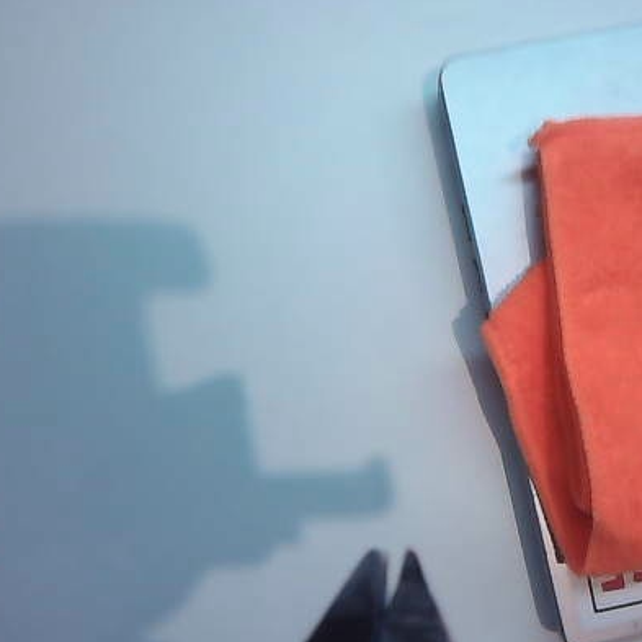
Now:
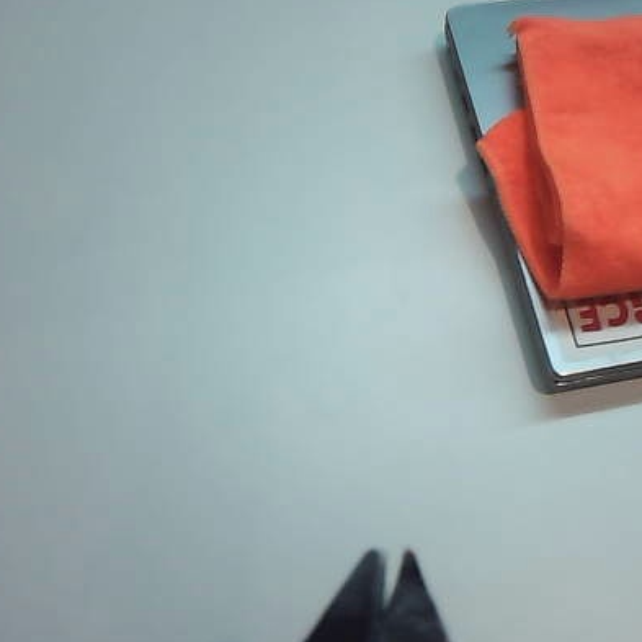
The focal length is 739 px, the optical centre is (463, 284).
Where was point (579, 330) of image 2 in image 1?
[598, 589]
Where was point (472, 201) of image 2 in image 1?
[474, 363]
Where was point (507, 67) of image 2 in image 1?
[522, 176]
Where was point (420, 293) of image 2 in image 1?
[411, 504]
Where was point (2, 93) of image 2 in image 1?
out of view
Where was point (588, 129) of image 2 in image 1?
[629, 320]
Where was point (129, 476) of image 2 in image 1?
out of view
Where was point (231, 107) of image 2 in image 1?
[152, 219]
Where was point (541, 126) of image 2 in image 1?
[568, 323]
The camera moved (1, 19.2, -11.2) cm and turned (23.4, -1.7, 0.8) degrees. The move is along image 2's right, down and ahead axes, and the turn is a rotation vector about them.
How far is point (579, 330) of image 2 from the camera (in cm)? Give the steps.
Same point in image 1: (598, 589)
Lens distortion: small
Without the rotation = (598, 589) rotated by (-23.4, 1.7, -0.8) degrees = (678, 1046)
Disparity in y = 1046 - 330 = 716 px
Pixels from centre = 1046 - 284 = 762 px
Depth = (focal length * move down - pixels from centre * move ahead) / disparity = (739 * 19.2 - 762 * (-11.2)) / 716 = (14188.8 - (-8534.4)) / 716 = 22723.2 / 716 = 31.7 cm
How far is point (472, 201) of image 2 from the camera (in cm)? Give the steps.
Same point in image 1: (474, 363)
Lens distortion: small
Without the rotation = (474, 363) rotated by (-23.4, 1.7, -0.8) degrees = (503, 702)
Disparity in y = 702 - 201 = 501 px
Pixels from centre = 702 - 284 = 418 px
Depth = (focal length * move down - pixels from centre * move ahead) / disparity = (739 * 19.2 - 418 * (-11.2)) / 501 = (14188.8 - (-4681.6)) / 501 = 18870.4 / 501 = 37.7 cm
